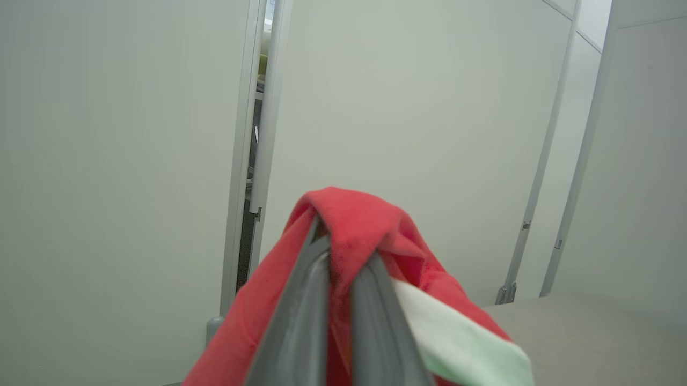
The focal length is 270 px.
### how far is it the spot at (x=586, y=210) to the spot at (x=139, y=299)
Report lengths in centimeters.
127.3

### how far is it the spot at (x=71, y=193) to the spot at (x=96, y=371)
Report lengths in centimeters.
36.9

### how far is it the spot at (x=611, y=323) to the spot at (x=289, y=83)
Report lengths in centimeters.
87.0

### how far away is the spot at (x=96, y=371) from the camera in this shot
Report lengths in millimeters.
498

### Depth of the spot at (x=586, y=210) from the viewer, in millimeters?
838

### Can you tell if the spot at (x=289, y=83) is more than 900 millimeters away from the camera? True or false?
false

